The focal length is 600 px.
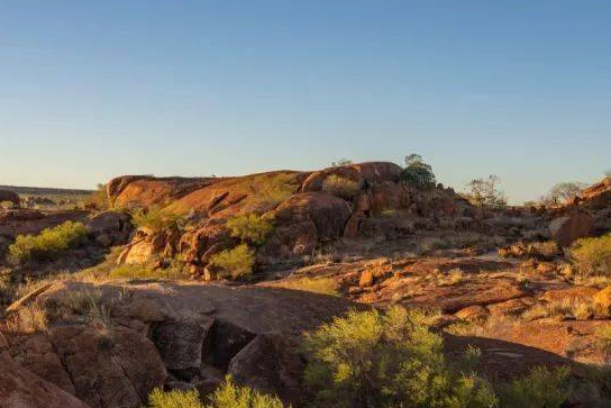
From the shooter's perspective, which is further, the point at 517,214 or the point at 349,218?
the point at 517,214

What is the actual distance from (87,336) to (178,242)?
13308mm

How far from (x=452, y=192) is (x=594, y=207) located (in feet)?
21.4

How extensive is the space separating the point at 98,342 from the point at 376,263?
12.6 m

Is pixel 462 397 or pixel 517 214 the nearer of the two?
pixel 462 397

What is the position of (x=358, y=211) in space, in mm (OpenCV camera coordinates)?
(2022, 380, 24798)

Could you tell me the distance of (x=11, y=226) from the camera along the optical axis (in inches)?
951

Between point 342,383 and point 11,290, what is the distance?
17.8ft

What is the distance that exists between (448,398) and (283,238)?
15583 millimetres

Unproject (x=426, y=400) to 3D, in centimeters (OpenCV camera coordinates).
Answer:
(118, 199, 617)

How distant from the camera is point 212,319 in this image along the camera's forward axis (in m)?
8.05

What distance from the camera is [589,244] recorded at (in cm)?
1974

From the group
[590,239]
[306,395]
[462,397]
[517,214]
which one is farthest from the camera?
[517,214]

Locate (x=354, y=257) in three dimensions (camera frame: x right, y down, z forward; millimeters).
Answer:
(1535, 1854, 20459)

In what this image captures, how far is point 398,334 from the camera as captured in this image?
23.9 ft

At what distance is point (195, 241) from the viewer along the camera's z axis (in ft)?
63.1

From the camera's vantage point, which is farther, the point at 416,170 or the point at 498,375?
the point at 416,170

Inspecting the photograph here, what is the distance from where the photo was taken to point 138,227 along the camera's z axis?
77.1ft

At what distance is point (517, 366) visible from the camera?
27.7 feet

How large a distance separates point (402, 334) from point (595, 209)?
77.7 feet

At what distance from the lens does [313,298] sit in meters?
9.86

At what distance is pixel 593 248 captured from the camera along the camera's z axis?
1921 centimetres

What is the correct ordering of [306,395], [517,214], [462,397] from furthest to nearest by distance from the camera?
[517,214] > [306,395] > [462,397]
